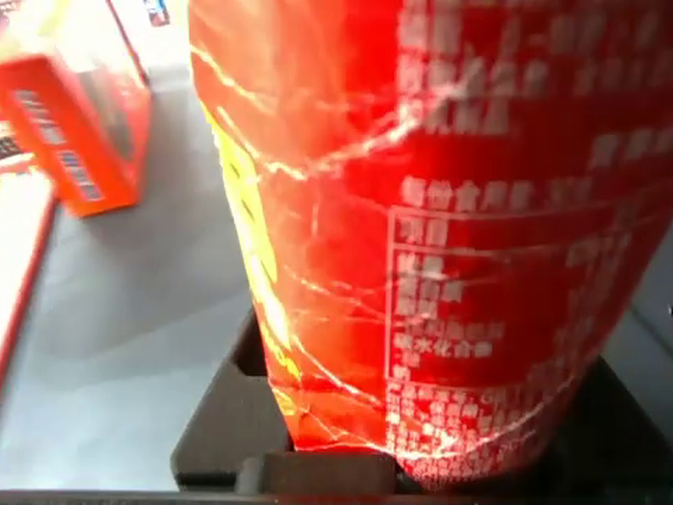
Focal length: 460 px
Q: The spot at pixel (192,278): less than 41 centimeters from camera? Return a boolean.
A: true
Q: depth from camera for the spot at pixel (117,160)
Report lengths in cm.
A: ~29.8 centimeters
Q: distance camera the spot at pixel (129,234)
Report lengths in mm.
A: ~308 millimeters
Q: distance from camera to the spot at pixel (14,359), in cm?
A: ~24.7 centimeters
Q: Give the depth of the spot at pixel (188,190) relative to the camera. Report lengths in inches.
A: ~13.2 inches
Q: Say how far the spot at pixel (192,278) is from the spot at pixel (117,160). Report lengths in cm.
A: ~9.2 centimeters
